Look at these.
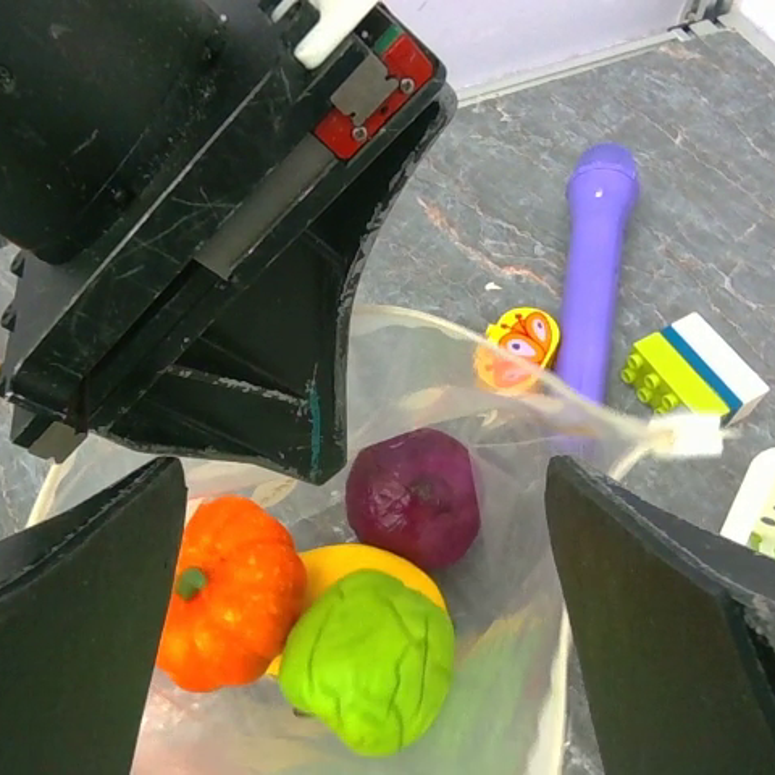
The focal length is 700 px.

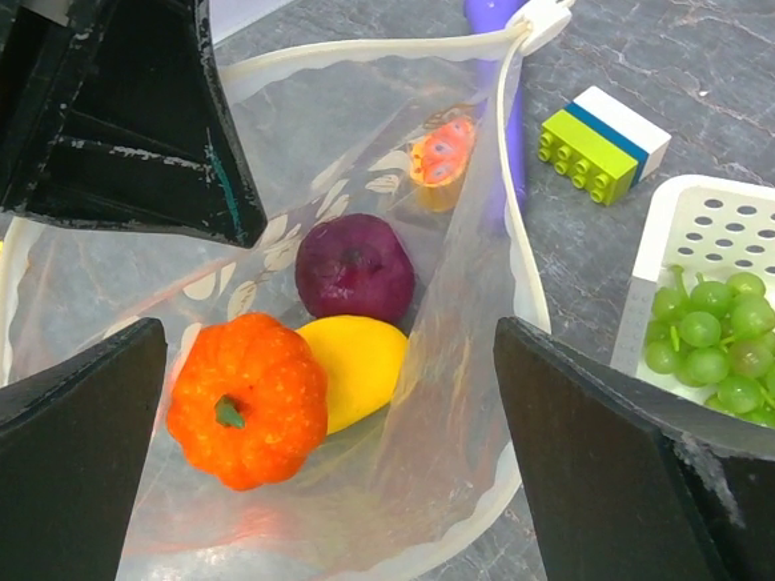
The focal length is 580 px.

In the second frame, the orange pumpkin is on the left.
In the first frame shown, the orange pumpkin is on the left.
